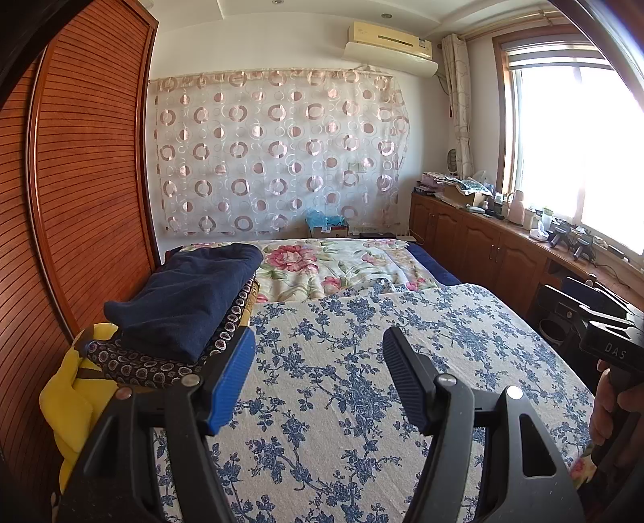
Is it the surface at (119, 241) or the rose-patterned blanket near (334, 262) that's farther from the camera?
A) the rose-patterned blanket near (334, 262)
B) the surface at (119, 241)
A

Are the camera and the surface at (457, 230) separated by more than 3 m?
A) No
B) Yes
A

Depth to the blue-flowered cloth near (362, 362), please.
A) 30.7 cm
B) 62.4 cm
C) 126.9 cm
A

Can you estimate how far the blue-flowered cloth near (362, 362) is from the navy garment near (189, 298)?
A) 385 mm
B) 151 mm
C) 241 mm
C

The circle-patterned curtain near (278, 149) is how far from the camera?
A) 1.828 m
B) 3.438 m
A

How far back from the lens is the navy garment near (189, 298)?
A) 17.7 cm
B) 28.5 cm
B

